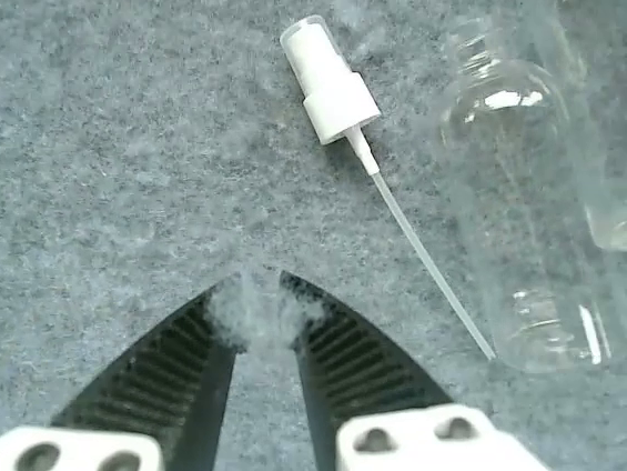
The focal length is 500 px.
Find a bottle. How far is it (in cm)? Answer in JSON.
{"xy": [544, 279], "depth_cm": 18.7}
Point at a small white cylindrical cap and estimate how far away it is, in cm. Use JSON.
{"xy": [340, 102], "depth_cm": 16.8}
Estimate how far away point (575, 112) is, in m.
0.18
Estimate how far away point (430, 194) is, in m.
0.19
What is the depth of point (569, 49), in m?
0.18
